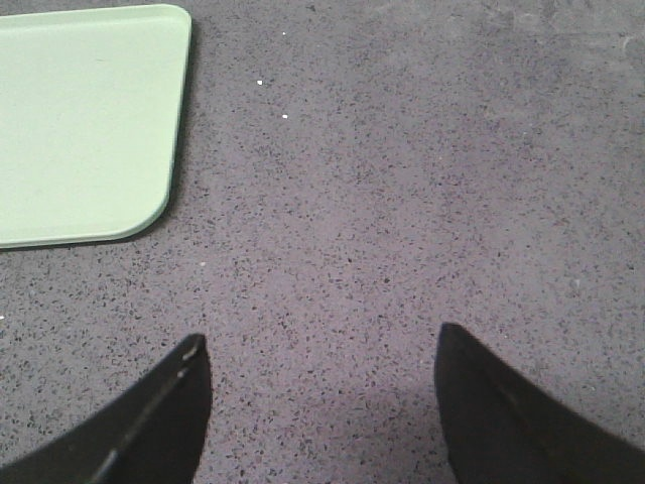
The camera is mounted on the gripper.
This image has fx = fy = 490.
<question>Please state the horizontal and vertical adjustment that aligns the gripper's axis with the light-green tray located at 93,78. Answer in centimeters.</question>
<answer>20.1 centimeters left, 4.2 centimeters up.</answer>
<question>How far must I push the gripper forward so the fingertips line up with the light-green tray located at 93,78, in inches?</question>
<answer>13.8 inches.</answer>
